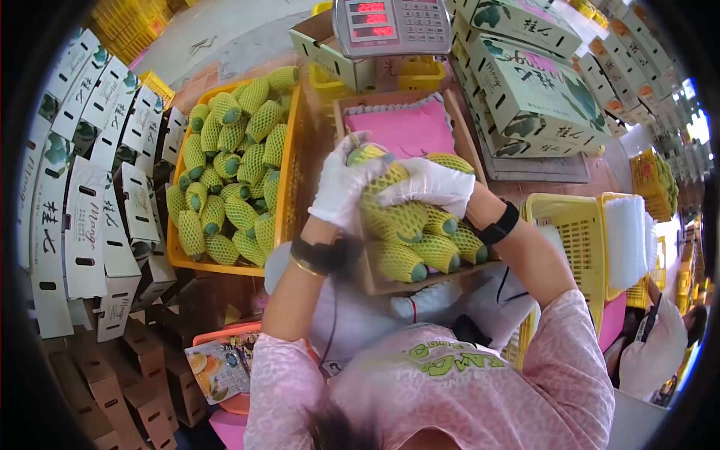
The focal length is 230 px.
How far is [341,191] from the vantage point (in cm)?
24.3

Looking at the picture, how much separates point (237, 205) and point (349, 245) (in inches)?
15.83

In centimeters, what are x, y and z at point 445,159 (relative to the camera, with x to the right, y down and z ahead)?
(16.3, -14.3, 45.1)

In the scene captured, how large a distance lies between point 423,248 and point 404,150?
0.25m

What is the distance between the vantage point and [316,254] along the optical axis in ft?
0.96

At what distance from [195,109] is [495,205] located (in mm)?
798

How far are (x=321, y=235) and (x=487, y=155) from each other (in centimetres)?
60.8

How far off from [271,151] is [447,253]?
1.603 ft

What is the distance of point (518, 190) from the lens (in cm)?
82.6

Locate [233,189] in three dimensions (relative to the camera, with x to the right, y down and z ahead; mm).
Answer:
(-381, -107, 564)

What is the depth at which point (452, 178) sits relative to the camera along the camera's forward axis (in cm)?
24.9

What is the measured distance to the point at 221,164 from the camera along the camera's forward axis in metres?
0.52

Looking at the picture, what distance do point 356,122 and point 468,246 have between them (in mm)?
378

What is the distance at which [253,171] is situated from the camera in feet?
1.78

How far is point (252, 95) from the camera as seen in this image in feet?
1.57

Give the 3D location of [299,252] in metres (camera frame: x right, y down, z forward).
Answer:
(-0.088, 0.032, 0.281)

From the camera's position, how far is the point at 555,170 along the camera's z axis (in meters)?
0.65

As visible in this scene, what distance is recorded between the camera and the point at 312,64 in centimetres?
55.1
